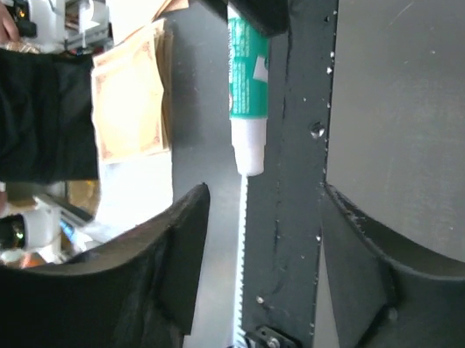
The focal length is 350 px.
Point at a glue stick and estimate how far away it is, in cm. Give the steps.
Pixel: (247, 44)
Edges: (248, 23), (249, 175)
Size in the image = √((249 - 248)² + (175 - 23)²) = 152 px
Physical size ≈ 7.3 cm
Distance = focal length × physical size / size in the image = 350 × 7.3 / 152 = 16.8 cm
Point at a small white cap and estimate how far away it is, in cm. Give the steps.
Pixel: (249, 158)
Edges: (236, 160), (263, 160)
Size in the image = 263 - 236 = 27 px
Physical size ≈ 1.4 cm
Distance = focal length × physical size / size in the image = 350 × 1.4 / 27 = 18.1 cm
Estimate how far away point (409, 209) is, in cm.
31.7
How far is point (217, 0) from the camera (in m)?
0.165
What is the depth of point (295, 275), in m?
0.405
